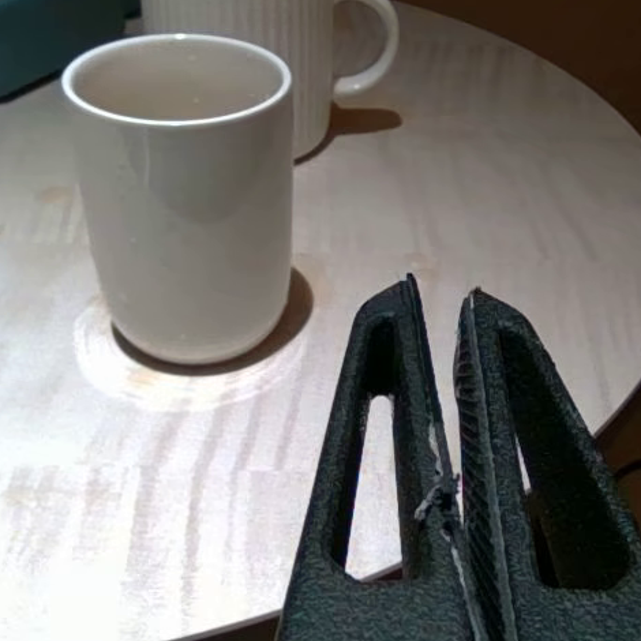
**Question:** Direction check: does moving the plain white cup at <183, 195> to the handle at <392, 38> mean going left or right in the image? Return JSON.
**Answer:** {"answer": "right"}

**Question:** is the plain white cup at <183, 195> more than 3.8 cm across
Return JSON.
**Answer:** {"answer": true}

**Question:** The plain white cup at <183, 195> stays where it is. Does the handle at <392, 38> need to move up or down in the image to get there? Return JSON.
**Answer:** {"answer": "down"}

